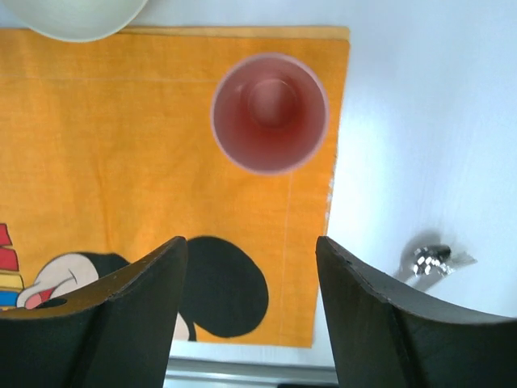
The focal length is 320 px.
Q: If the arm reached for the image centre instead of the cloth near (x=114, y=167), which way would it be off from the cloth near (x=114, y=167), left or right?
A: Right
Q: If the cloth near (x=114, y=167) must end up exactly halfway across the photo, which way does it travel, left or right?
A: Right
